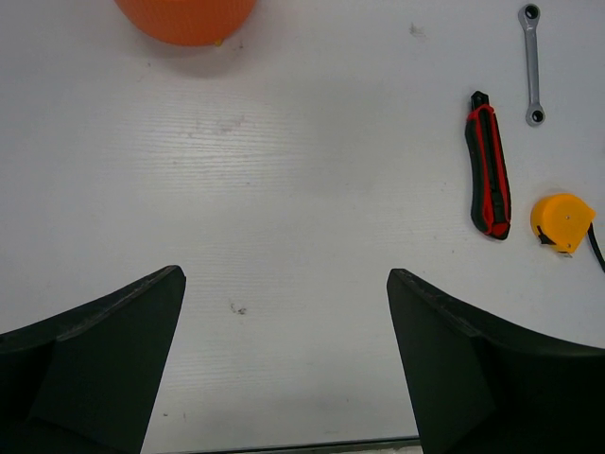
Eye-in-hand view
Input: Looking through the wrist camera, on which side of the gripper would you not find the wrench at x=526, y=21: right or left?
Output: Left
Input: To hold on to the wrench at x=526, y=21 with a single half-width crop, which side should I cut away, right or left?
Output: Left
